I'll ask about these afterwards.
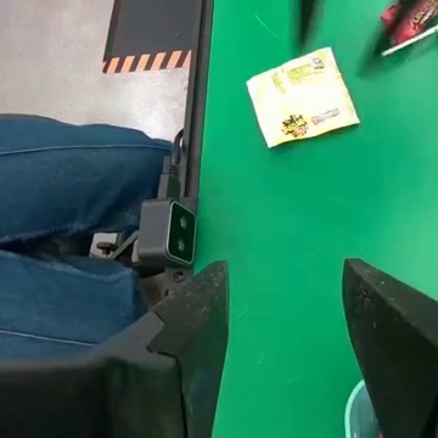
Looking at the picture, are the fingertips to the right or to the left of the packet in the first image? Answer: left
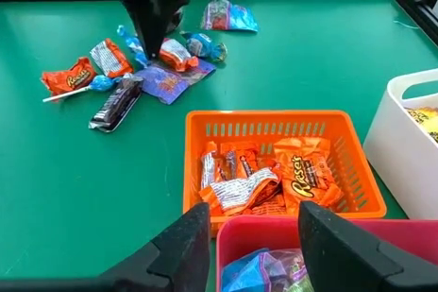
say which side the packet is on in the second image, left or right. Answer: right
